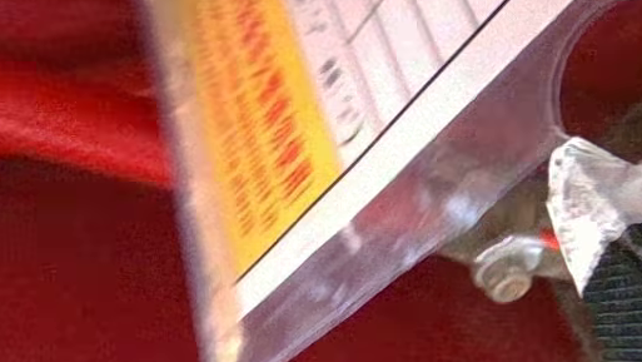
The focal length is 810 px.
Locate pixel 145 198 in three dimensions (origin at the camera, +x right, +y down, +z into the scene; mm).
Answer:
(-67, 7, 301)

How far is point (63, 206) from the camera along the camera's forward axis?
0.911 feet

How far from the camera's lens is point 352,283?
5.12 inches

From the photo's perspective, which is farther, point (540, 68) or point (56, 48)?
point (56, 48)

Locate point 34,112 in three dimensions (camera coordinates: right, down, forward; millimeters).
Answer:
(-72, -17, 196)

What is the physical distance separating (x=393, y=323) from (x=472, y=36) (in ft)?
0.80

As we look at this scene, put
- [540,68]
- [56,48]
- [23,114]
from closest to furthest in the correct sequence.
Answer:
[540,68], [23,114], [56,48]

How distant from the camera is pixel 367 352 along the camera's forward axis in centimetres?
32.7

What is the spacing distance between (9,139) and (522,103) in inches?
5.33

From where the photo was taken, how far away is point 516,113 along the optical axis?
0.11 meters

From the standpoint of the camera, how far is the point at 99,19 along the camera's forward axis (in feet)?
0.91

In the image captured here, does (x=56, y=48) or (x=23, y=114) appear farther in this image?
(x=56, y=48)

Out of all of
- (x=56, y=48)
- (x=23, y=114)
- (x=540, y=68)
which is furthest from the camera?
(x=56, y=48)

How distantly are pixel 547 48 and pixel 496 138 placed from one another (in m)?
0.01

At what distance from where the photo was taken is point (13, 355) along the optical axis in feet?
0.77

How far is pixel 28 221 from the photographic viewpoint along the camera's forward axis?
0.871 ft

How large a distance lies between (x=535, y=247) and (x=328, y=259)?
0.441 feet

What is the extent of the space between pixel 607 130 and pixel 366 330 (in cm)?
16.5

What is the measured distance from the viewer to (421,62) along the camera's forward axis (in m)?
0.12

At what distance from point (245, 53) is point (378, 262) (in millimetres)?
60

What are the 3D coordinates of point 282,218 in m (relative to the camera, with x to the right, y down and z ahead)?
(-0.008, 0.007, 0.148)

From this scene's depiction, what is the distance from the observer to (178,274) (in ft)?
0.95
